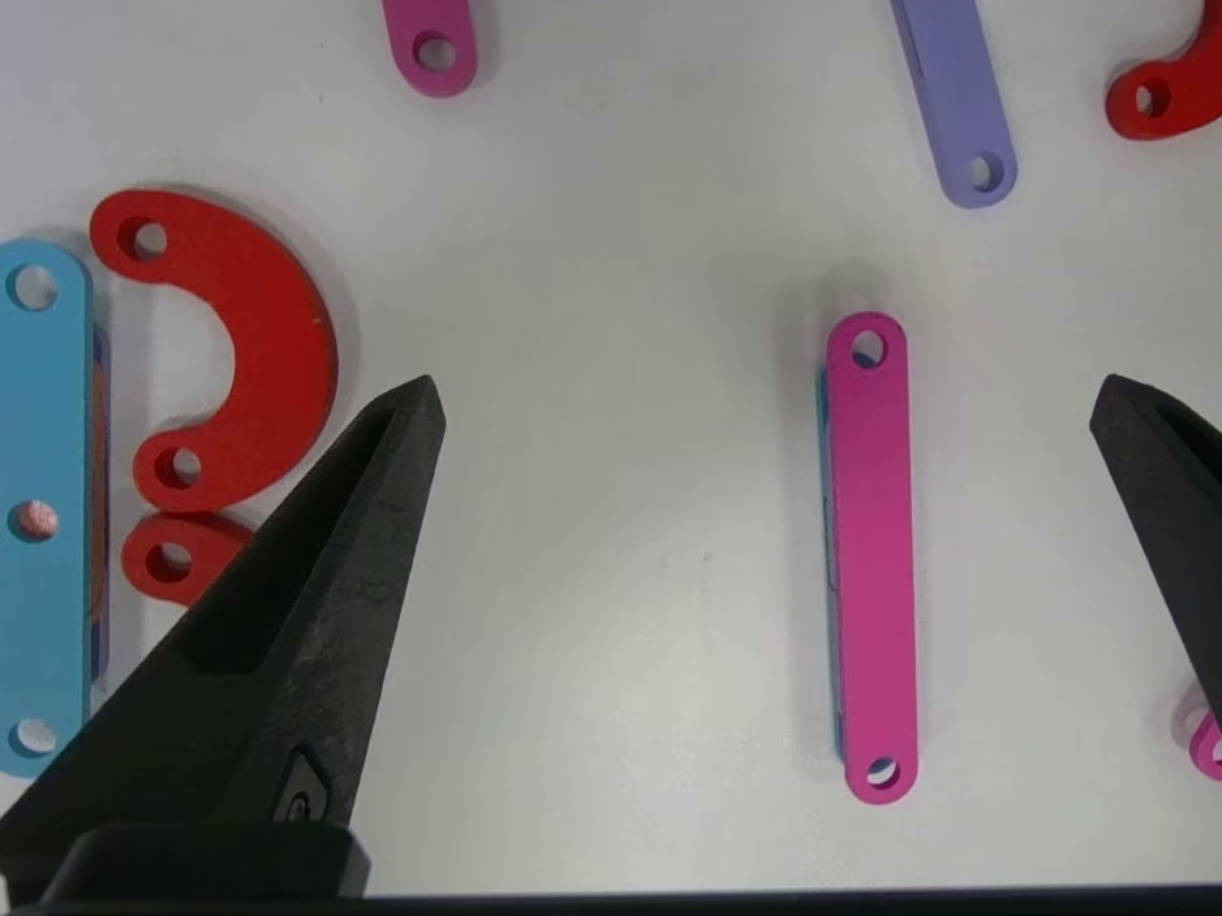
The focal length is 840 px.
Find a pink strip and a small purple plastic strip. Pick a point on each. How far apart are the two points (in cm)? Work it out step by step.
Pink strip: pixel (866, 390), depth: about 21.1 cm
Small purple plastic strip: pixel (942, 34), depth: about 20.3 cm
Difference in the image plane: about 8.8 cm
Depth difference = 21.1 - 20.3 = 0.8 cm
Total distance = sqrt(difference in the image plane^2 + depth difference^2) = sqrt(8.8^2 + 0.8^2) = 8.8 cm
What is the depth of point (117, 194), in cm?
18.0
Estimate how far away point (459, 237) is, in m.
0.20
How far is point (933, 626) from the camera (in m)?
0.24
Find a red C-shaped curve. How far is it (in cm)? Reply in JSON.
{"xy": [1196, 86], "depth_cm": 21.5}
